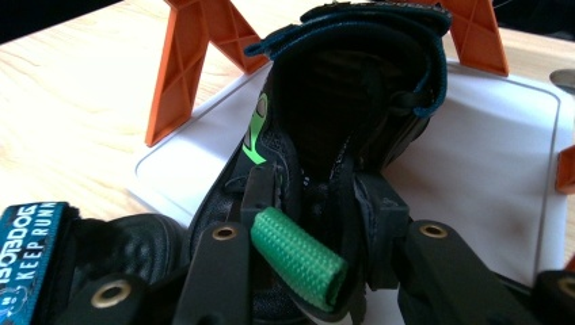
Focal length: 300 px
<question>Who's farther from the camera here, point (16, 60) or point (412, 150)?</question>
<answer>point (16, 60)</answer>
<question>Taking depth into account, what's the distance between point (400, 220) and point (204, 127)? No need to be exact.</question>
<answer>0.18m</answer>
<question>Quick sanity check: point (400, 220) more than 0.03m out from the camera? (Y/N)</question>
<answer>Y</answer>
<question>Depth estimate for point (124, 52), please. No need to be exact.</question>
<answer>0.33m</answer>
